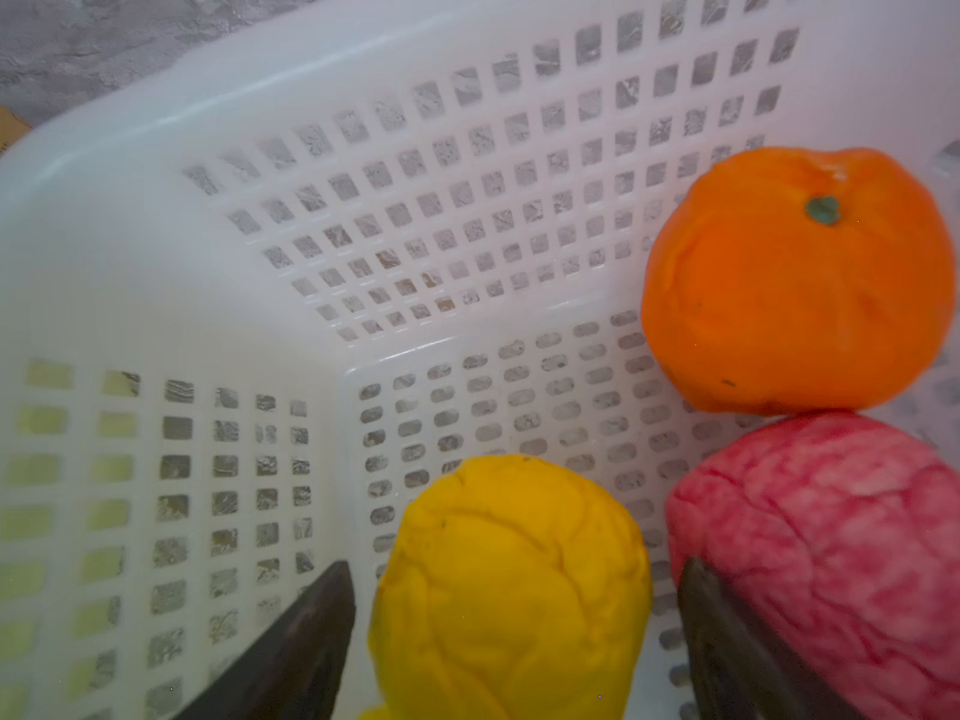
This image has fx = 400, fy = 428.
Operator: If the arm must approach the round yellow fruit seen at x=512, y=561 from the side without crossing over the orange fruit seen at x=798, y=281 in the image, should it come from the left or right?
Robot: left
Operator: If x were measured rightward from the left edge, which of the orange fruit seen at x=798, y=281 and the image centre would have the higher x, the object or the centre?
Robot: the object
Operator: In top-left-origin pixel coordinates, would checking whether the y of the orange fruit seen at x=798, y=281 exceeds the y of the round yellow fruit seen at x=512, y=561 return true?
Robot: no
